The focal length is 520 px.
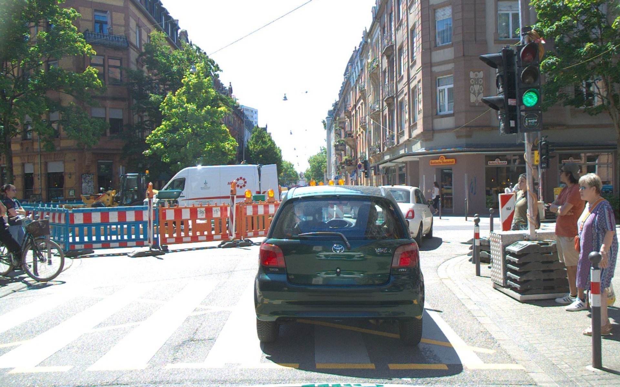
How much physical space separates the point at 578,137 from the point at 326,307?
26924 mm

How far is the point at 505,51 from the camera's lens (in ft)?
24.0

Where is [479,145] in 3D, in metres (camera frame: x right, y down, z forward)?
(8.62, -2.24, 27.29)

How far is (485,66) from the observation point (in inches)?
292

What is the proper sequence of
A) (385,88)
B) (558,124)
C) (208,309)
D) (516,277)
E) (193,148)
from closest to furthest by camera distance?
(208,309)
(516,277)
(558,124)
(193,148)
(385,88)

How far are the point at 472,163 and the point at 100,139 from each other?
79.7ft

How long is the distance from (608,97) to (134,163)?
32560mm

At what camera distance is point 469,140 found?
27328 mm

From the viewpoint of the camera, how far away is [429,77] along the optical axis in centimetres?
2868

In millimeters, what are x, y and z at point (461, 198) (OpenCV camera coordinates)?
(7699, 386, 27367)

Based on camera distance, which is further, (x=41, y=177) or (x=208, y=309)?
(x=41, y=177)

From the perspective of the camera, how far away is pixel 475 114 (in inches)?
1071

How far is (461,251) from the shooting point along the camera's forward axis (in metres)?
12.3

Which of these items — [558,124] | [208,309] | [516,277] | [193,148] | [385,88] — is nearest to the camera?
[208,309]

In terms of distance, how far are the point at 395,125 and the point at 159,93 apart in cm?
1857

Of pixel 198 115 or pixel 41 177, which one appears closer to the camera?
pixel 198 115

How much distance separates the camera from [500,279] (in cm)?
749

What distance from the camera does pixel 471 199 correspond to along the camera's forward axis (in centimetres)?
2721

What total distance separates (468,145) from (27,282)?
22729 millimetres

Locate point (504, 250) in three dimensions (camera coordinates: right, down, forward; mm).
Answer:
(2716, 814, 7462)

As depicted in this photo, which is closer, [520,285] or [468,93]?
[520,285]

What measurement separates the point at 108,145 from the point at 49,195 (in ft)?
20.5

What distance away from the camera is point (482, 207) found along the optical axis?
89.2 ft
